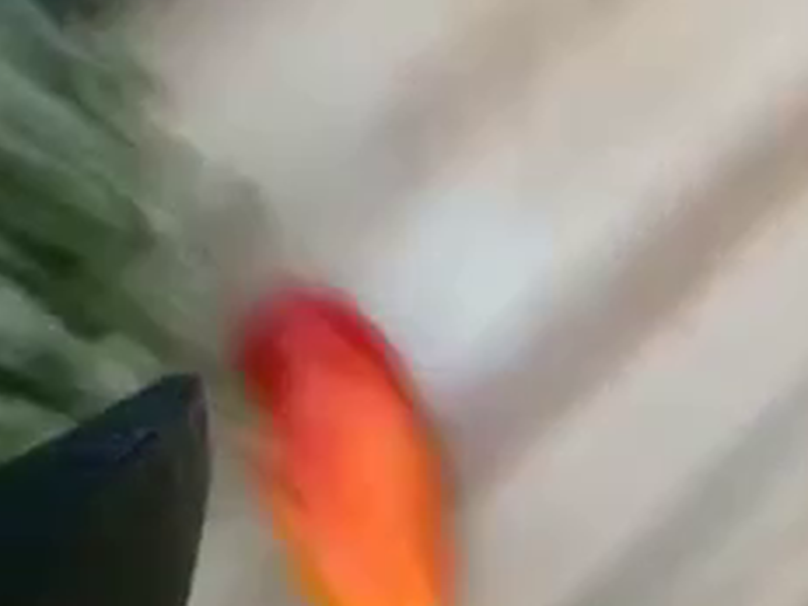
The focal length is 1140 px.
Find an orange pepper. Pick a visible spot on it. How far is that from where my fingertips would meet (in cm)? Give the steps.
Where the fingertips would meet: at (557, 427), depth ≈ 11.0 cm
Orange pepper: at (351, 478), depth ≈ 34.5 cm
Forward = object depth - fingertip depth = 34.5 - 11.0 = 23.5 cm
Right of the fingertips ≈ -4.1 cm
Down from the fingertips ≈ 5.7 cm
Total distance = √(forward² + right² + down²) = √(23.5² + (-4.1)² + 5.7²) = 24.5 cm
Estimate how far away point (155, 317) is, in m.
0.271
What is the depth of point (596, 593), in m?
0.386
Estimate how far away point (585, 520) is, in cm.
39.2
